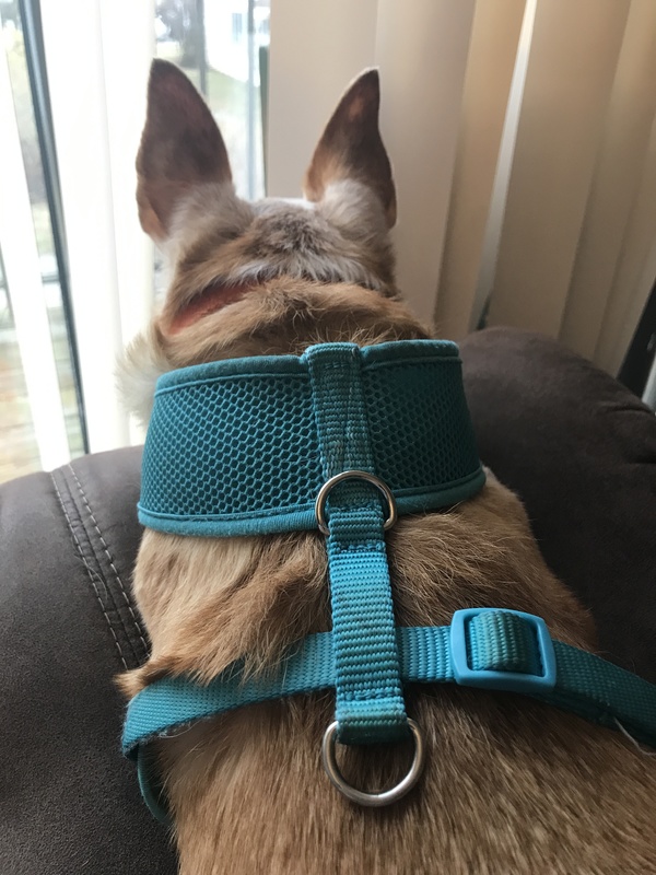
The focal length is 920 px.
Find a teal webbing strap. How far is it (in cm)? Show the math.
Location: (355, 557)
Opposite edges: (332, 343), (375, 741)
Size in the image = sqrt((375 - 332)^2 + (741 - 343)^2) = 400 px
True size ≈ 11.2 cm
Distance = focal length * true size / size in the image = 920 * 11.2 / 400 = 25.8 cm
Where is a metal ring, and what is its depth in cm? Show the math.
Location: (360, 793)
Opposite edges: (324, 767), (420, 774)
Size in the image = sqrt((420 - 324)^2 + (774 - 767)^2) = 96 px
True size ≈ 2.5 cm
Distance = focal length * true size / size in the image = 920 * 2.5 / 96 = 24.0 cm
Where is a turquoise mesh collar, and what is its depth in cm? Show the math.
Location: (273, 439)
Opposite edges: (145, 465), (467, 412)
Size in the image = sqrt((467 - 145)^2 + (465 - 412)^2) = 326 px
True size ≈ 10.0 cm
Distance = focal length * true size / size in the image = 920 * 10.0 / 326 = 28.2 cm
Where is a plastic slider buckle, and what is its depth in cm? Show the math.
Location: (501, 676)
Opposite edges: (451, 642), (554, 672)
Size in the image = sqrt((554 - 451)^2 + (672 - 642)^2) = 107 px
True size ≈ 2.9 cm
Distance = focal length * true size / size in the image = 920 * 2.9 / 107 = 24.9 cm
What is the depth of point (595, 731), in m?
0.260
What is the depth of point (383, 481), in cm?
27.4
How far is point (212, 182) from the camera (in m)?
0.377
